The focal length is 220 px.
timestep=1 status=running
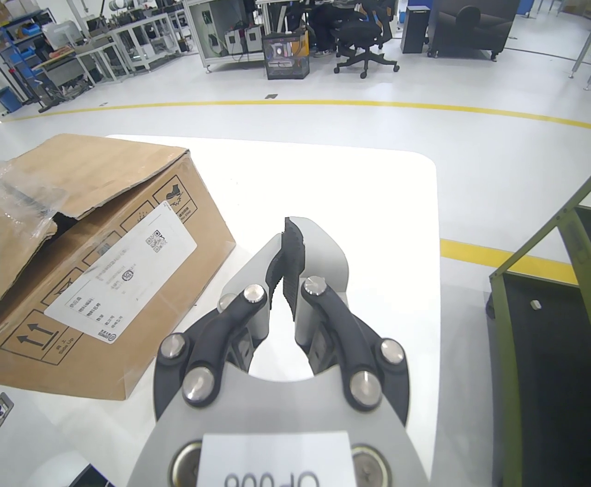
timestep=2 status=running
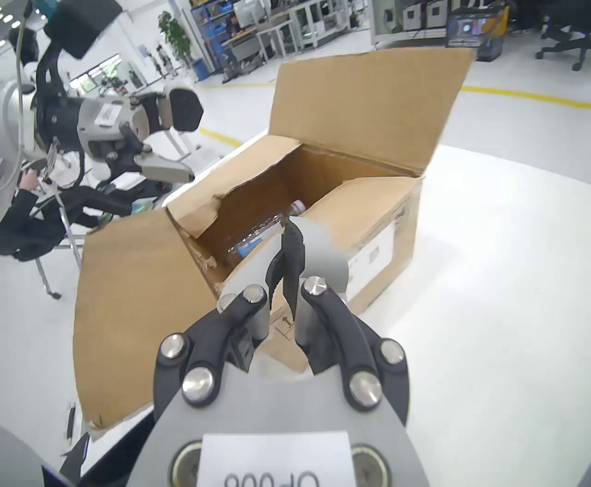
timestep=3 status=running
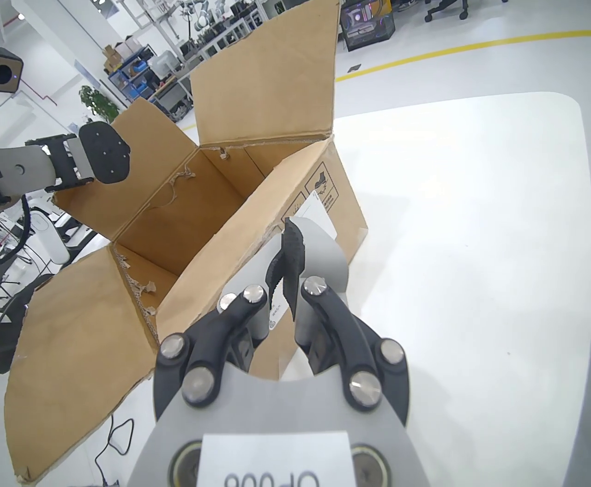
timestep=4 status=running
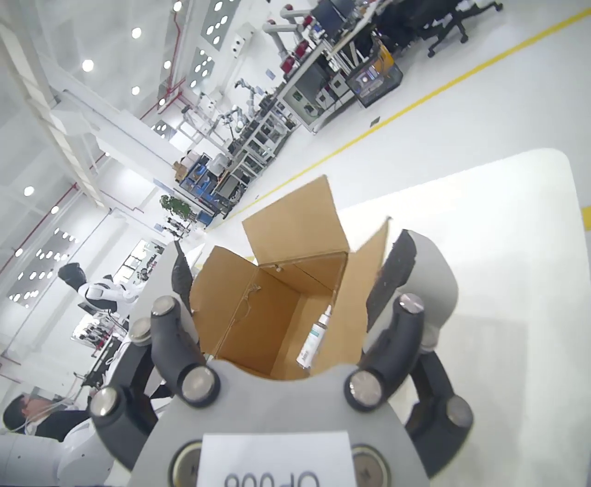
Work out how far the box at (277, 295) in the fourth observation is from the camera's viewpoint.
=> Approximately 0.6 m
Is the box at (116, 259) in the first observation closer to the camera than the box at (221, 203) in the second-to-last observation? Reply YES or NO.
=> YES
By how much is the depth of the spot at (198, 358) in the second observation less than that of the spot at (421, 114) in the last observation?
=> 1.7 m
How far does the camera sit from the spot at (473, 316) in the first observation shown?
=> Approximately 0.8 m
